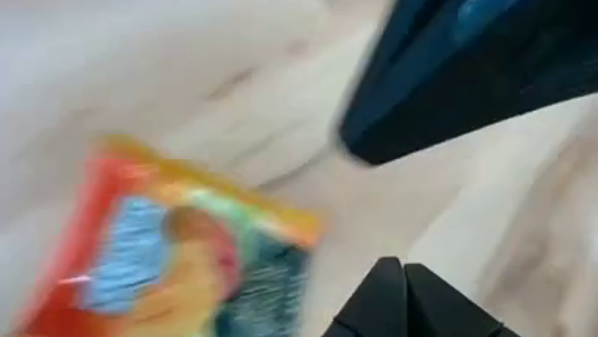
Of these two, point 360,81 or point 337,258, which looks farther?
point 337,258

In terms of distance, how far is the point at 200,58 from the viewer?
0.19 m

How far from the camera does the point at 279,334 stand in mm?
171

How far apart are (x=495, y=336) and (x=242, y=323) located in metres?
0.11

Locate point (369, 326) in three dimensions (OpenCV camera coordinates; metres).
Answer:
(0.011, 0.023, 0.073)

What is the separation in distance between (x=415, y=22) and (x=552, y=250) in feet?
0.66

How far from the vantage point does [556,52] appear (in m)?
0.10

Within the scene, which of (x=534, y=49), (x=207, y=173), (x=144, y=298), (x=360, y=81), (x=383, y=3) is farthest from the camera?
(x=383, y=3)

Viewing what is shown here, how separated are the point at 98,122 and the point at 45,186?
26 mm

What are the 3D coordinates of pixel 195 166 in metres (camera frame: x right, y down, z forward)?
(-0.034, -0.001, 0.177)

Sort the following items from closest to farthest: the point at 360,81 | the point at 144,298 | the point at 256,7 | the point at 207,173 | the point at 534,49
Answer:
the point at 534,49
the point at 360,81
the point at 144,298
the point at 207,173
the point at 256,7

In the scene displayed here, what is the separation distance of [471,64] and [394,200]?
11.9 cm

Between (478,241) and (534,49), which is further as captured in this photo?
(478,241)

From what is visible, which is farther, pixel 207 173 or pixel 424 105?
pixel 207 173

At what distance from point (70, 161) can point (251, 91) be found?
0.226 ft

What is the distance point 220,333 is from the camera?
0.16 meters

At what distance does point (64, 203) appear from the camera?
15.4cm

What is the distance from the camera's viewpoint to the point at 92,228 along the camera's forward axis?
0.16 meters

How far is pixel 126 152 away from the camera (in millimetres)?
168

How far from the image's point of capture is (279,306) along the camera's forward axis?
0.17 metres

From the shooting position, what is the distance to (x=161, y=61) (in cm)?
18.4

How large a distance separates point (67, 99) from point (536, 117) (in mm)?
252

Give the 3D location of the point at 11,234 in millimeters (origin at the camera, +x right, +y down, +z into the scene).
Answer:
(-77, 18, 146)
